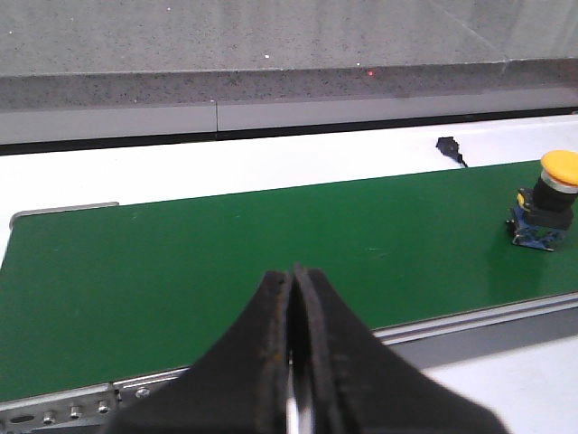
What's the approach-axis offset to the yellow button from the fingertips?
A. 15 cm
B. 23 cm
B
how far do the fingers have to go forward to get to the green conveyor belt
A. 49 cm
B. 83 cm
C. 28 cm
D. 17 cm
D
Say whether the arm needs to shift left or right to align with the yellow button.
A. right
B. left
A
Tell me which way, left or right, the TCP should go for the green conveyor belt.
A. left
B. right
A
